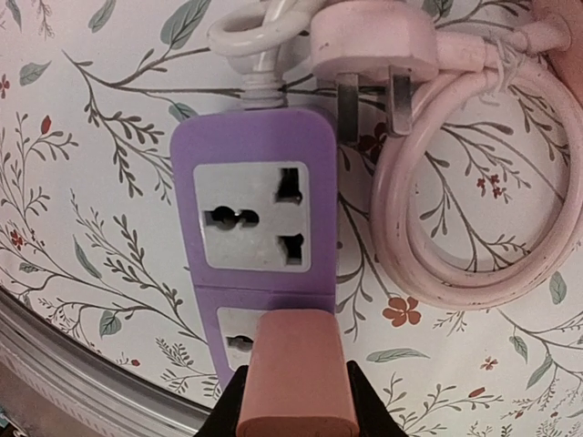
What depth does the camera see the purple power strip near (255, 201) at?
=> 3.4 inches
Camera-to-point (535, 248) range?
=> 4.2 inches
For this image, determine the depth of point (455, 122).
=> 3.9 inches
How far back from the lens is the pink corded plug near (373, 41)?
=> 2.6 inches
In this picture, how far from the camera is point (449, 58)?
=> 2.8 inches
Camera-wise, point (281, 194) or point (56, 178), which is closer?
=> point (281, 194)
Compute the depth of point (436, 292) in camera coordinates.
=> 4.4 inches
